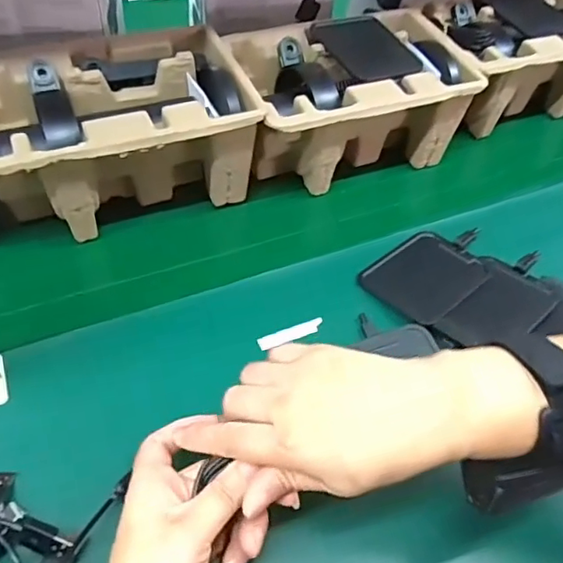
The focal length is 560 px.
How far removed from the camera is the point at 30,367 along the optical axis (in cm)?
42.4

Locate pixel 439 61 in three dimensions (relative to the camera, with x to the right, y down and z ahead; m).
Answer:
(0.155, -0.216, 0.535)

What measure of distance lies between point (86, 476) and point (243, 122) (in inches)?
11.88

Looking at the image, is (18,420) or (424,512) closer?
(424,512)

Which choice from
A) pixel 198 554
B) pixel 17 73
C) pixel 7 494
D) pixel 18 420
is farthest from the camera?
pixel 17 73

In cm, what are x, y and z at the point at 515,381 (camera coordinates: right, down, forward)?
(11.5, 4.9, 27.3)

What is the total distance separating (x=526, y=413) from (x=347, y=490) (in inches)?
3.73

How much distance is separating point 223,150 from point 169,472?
0.870 ft

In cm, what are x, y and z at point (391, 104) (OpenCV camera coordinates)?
(9.8, -15.8, 49.1)

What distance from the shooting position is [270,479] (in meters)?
0.301

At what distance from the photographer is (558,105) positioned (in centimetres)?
66.8

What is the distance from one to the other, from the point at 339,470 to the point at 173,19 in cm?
70.7

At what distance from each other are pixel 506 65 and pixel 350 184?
196 millimetres

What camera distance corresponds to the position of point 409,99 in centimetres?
49.7

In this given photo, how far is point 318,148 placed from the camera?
50.3cm

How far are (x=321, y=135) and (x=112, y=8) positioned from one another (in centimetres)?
25.1

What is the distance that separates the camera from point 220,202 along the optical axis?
0.527 m

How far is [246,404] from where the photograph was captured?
316 mm

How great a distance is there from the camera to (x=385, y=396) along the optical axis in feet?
0.937

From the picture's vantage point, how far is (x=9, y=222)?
490 mm

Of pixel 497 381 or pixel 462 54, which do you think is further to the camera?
pixel 462 54

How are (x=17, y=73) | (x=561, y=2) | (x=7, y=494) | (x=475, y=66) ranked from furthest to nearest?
1. (x=561, y=2)
2. (x=475, y=66)
3. (x=17, y=73)
4. (x=7, y=494)

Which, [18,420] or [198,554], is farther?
[18,420]
